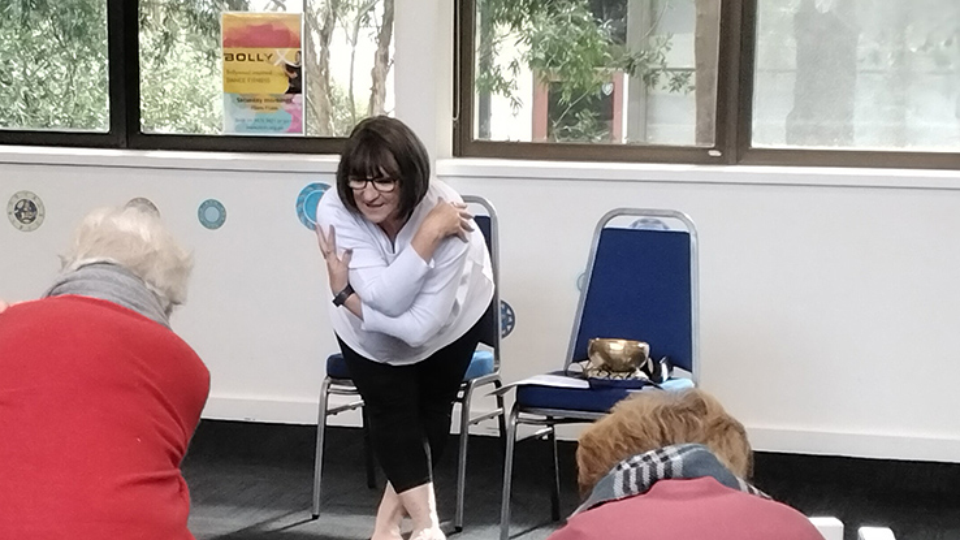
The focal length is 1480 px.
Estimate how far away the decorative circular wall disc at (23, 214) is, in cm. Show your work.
Edge pixels: (25, 191), (25, 232)
Physical span ≈ 13.9 cm
Apparent span = 232 - 191 = 41 px
Depth = focal length * physical span / apparent span = 1480 * 13.9 / 41 = 501.8 cm
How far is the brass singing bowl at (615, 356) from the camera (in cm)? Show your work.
Edge pixels: (587, 352), (649, 358)
Physical span ≈ 15.6 cm
Apparent span = sqrt((649 - 587)^2 + (358 - 352)^2) = 62 px
Depth = focal length * physical span / apparent span = 1480 * 15.6 / 62 = 372.4 cm
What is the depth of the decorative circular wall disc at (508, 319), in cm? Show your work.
Edge pixels: (502, 300), (505, 338)
Physical span ≈ 12.0 cm
Apparent span = sqrt((505 - 502)^2 + (338 - 300)^2) = 38 px
Depth = focal length * physical span / apparent span = 1480 * 12.0 / 38 = 467.4 cm
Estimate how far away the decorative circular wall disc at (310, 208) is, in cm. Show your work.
Edge pixels: (322, 182), (304, 226)
Physical span ≈ 15.4 cm
Apparent span = sqrt((322 - 304)^2 + (226 - 182)^2) = 48 px
Depth = focal length * physical span / apparent span = 1480 * 15.4 / 48 = 474.8 cm
